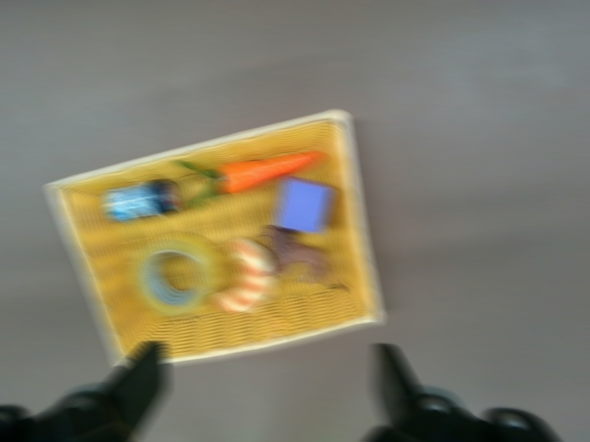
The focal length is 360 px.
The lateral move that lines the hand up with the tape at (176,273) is 7 inches to the left.
